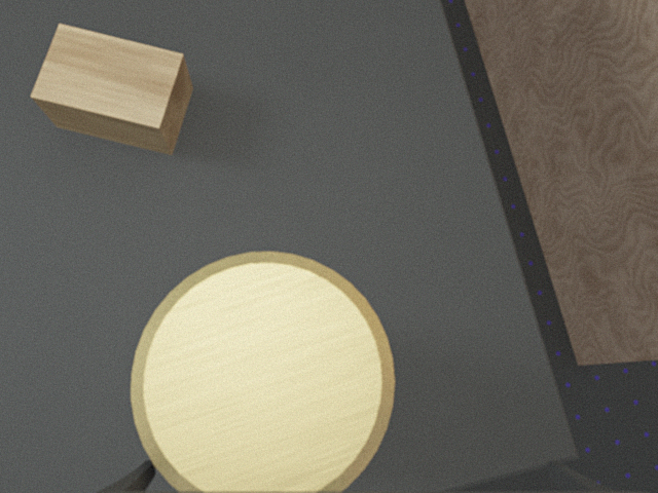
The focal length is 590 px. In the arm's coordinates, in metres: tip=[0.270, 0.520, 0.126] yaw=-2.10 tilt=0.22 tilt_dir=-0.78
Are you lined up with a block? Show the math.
Block: pixel (114, 88)
Where the gripper would land: (325, 435)
Gap right in the image ≈ -0.094 m
Gap up in the image ≈ 0.147 m
Image right, in the arm's axes = (cos(yaw), sin(yaw)) = (cos(-2.10), sin(-2.10)) = (-0.505, -0.863)
Image up, in the arm's axes = (-sin(yaw), cos(yaw)) = (0.863, -0.505)
Move = gap right × image right + gap up × image up = -0.094 × (-0.505, -0.863) + 0.147 × (0.863, -0.505) = (0.174, 0.007) m
Target = tip + move = (0.270, 0.520) + (0.174, 0.007) = (0.444, 0.527) m
Distance to move = √(0.174² + 0.007²) = 0.174 m
Lined up (within 0.02 m)? 0.174 ≥ 0.02, so no
